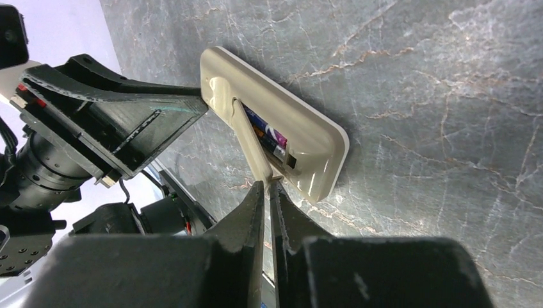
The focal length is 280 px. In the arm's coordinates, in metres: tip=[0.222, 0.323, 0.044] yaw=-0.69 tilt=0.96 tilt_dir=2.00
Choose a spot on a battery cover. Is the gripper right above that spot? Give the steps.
Battery cover: pixel (250, 138)
Going straight down, the gripper lands at: (289, 175)
Gap right in the picture ≈ -0.026 m
Gap up in the picture ≈ 0.016 m
Picture right, in the arm's axes = (cos(yaw), sin(yaw)) = (cos(-0.69), sin(-0.69)) = (0.771, -0.637)
Picture up, in the arm's axes = (-sin(yaw), cos(yaw)) = (0.637, 0.771)
Move = gap right × picture right + gap up × picture up = -0.026 × (0.771, -0.637) + 0.016 × (0.637, 0.771) = (-0.010, 0.029) m
Target = tip + move = (0.222, 0.323) + (-0.010, 0.029) = (0.212, 0.352) m
Length of the move = √((-0.010)² + 0.029²) = 0.031 m
Lined up (within 0.02 m)? 0.031 ≥ 0.02, so no
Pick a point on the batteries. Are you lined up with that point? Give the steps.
Batteries: pixel (272, 136)
Going straight down, the gripper lands at: (289, 175)
Gap right in the picture ≈ -0.018 m
Gap up in the picture ≈ 0.016 m
Picture right, in the arm's axes = (cos(yaw), sin(yaw)) = (cos(-0.69), sin(-0.69)) = (0.771, -0.637)
Picture up, in the arm's axes = (-sin(yaw), cos(yaw)) = (0.637, 0.771)
Move = gap right × picture right + gap up × picture up = -0.018 × (0.771, -0.637) + 0.016 × (0.637, 0.771) = (-0.004, 0.024) m
Target = tip + move = (0.222, 0.323) + (-0.004, 0.024) = (0.218, 0.347) m
Length of the move = √((-0.004)² + 0.024²) = 0.024 m
Lined up (within 0.02 m)? 0.024 ≥ 0.02, so no
